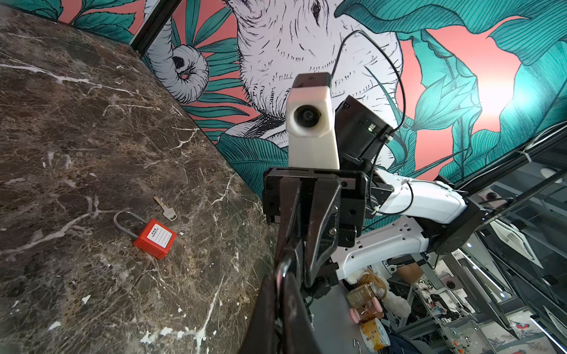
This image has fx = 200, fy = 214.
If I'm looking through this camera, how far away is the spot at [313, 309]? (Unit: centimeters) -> 55 cm
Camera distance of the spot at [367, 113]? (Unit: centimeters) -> 23 cm
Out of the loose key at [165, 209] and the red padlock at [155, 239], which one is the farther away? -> the loose key
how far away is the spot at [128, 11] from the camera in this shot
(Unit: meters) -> 0.55 m
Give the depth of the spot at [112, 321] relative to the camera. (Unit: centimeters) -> 22 cm
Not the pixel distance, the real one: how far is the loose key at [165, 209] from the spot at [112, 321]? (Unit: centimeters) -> 17 cm
